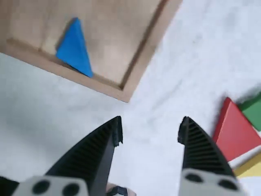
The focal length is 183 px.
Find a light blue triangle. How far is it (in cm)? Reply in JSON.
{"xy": [74, 49], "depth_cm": 14.9}
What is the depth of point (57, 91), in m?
0.175
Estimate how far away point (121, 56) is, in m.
0.158
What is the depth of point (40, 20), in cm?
14.5
